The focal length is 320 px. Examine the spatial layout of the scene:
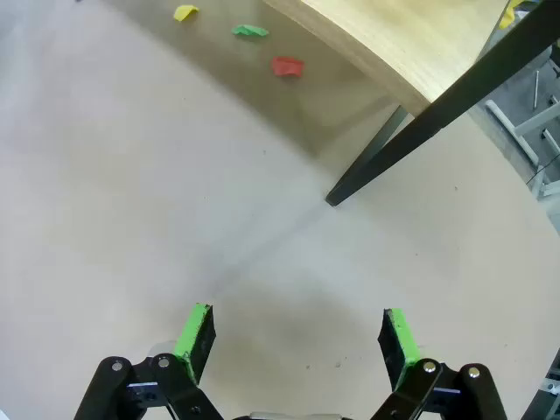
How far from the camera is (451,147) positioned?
260 mm

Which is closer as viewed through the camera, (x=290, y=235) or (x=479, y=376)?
(x=479, y=376)

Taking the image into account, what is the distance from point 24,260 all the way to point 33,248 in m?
0.019

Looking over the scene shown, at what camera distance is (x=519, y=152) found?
1.189m

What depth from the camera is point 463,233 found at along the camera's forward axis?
0.810ft

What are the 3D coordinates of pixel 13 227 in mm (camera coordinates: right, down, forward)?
(-269, 9, 252)

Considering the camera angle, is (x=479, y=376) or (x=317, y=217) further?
(x=317, y=217)

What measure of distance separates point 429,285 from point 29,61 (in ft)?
1.691

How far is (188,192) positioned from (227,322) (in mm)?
108

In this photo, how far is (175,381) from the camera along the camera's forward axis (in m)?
0.093

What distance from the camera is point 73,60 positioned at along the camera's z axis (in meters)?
0.282

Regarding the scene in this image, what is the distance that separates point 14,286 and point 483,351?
45.6 cm

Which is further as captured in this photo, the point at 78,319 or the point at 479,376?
the point at 78,319

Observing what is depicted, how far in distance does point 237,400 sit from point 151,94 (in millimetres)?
279

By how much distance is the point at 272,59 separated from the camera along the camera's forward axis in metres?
0.276

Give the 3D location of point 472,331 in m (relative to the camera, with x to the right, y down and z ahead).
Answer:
(0.176, 0.099, 0.233)

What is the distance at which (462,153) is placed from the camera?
25.9cm

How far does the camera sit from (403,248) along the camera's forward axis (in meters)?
0.246

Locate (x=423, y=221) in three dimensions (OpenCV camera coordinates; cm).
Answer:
(12.5, 0.2, 24.9)

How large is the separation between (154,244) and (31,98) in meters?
0.246

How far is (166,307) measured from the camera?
24.0cm
